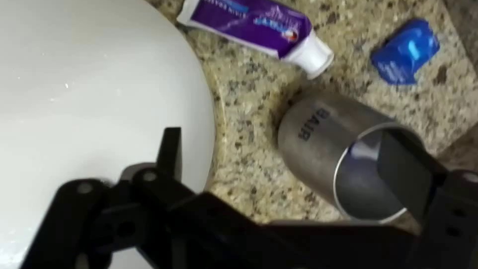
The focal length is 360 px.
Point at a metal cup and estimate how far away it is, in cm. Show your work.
Pixel: (330, 129)
Edges: (325, 199), (372, 109)
Size in pixels = √((372 − 325)² + (199 − 109)²) = 102 px
Real size ≈ 7.6 cm
Depth = focal length × real size ÷ size in pixels = 360 × 7.6 ÷ 102 = 26.8 cm
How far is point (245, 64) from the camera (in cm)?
33.2
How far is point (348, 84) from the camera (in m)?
0.364
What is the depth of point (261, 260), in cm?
7.4
